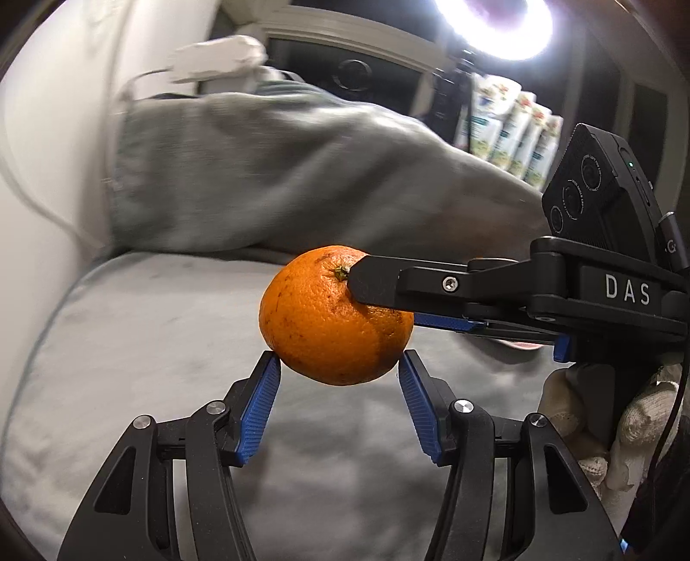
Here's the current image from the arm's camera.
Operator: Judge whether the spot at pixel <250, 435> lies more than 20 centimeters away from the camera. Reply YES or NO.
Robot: NO.
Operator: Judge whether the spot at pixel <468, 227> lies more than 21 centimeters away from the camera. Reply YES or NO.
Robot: YES.
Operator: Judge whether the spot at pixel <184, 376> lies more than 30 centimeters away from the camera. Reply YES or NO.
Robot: NO.
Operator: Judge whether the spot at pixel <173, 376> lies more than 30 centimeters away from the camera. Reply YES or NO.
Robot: NO.
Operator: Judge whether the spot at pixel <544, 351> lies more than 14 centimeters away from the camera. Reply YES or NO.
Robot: YES.
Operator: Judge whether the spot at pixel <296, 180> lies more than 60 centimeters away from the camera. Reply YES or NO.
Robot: NO.
